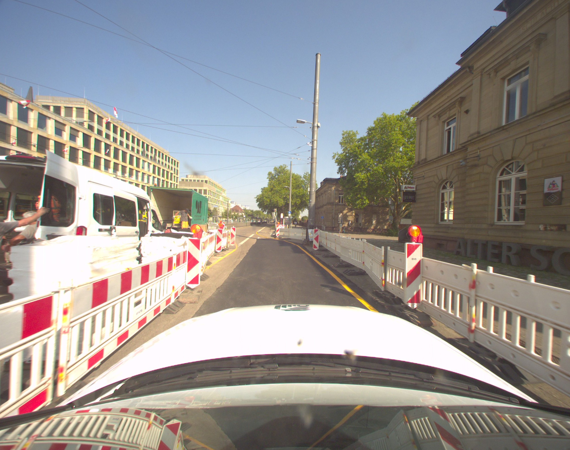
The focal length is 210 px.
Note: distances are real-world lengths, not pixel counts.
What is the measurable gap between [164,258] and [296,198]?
183 feet

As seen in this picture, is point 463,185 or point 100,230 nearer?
point 100,230

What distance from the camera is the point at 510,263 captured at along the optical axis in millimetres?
8587

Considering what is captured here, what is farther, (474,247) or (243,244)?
(243,244)

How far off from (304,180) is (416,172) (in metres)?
47.3

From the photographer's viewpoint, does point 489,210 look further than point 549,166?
Yes

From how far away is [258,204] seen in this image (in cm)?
6796

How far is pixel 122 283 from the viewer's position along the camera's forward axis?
8.33 ft

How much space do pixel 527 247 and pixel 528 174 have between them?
2825 millimetres

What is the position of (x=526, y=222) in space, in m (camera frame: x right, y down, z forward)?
(9.36, -0.05, 8.41)

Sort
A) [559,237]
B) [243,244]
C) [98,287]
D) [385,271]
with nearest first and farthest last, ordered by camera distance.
1. [98,287]
2. [385,271]
3. [559,237]
4. [243,244]

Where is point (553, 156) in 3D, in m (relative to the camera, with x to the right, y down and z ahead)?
(9.53, -2.38, 7.70)

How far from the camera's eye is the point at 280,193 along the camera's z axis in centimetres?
5727

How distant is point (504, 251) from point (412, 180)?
298 inches

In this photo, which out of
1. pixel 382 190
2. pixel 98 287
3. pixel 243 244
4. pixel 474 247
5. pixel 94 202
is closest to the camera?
pixel 98 287

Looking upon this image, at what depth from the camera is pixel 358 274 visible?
6.69m

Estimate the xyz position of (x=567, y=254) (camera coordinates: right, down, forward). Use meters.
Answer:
(9.38, 1.02, 7.19)

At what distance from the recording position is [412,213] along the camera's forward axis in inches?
646

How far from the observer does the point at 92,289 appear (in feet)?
6.94

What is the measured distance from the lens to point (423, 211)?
1524cm

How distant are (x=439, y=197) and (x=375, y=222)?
30.3 m

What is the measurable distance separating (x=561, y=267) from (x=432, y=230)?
7.31 meters

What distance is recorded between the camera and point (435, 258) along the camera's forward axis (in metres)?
10.2
